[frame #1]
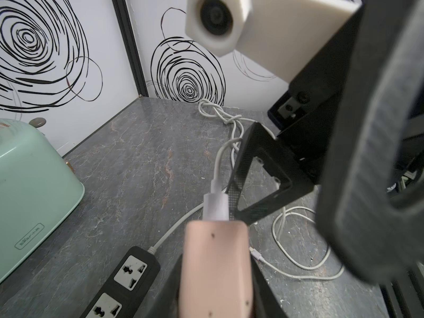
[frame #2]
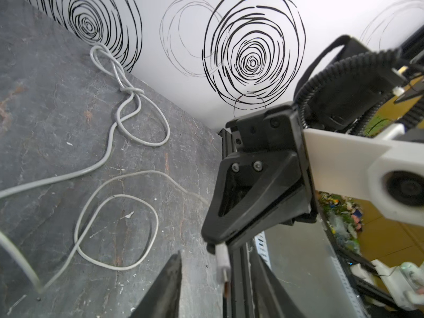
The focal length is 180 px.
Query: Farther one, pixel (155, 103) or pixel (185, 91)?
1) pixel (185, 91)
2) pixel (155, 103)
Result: 1
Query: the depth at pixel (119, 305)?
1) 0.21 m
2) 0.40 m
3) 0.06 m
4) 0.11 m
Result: 1
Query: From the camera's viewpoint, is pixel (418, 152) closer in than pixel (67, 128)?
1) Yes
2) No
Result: 1
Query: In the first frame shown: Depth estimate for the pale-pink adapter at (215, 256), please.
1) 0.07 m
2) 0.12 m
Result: 1
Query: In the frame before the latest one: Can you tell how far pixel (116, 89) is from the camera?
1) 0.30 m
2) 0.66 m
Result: 2
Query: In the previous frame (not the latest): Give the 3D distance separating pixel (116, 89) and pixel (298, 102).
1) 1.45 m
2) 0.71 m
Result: 2
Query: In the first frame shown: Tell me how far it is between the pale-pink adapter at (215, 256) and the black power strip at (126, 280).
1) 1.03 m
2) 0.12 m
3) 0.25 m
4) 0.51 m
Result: 3
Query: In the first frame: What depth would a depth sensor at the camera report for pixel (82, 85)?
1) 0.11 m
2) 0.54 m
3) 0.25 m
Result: 2
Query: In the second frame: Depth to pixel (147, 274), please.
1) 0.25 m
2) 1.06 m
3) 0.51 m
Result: 1
